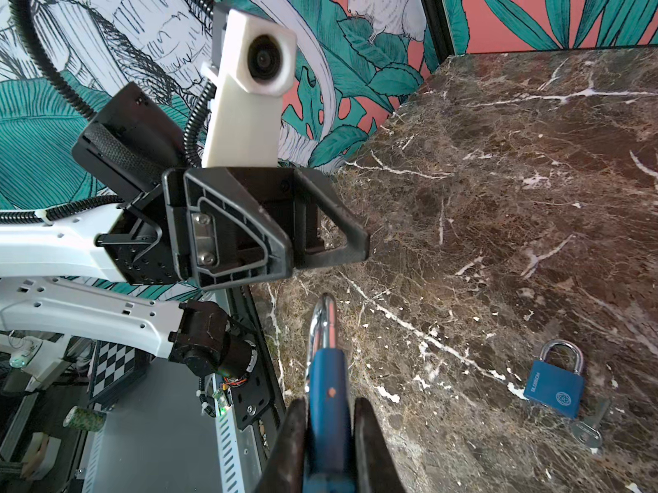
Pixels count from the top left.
**Question:** Give the 3D distance separating the spot at (574, 323) and the spot at (652, 130).
1) 15.3 inches
2) 6.4 inches
3) 9.9 inches
4) 23.7 inches
**Answer:** 3)

**Question:** What is the depth value of the spot at (396, 360)?
1) 13.7 inches
2) 30.1 inches
**Answer:** 1)

**Question:** From the camera's point of view, which is nearer: the spot at (258, 63) or the spot at (574, 323)?
1) the spot at (574, 323)
2) the spot at (258, 63)
**Answer:** 2)

**Question:** Give the depth of the spot at (652, 130) relative to the camera.
1) 3.5 inches
2) 13.2 inches
3) 6.8 inches
4) 1.8 inches
**Answer:** 2)

**Question:** How far back is the spot at (177, 474) relative to the spot at (583, 149), as seen by the camera?
1) 2.6 inches
2) 1.7 inches
3) 1.1 inches
**Answer:** 1)

**Question:** For this image, determine the depth of the spot at (376, 446).
1) 1.7 inches
2) 5.5 inches
3) 2.6 inches
4) 3.8 inches
**Answer:** 3)

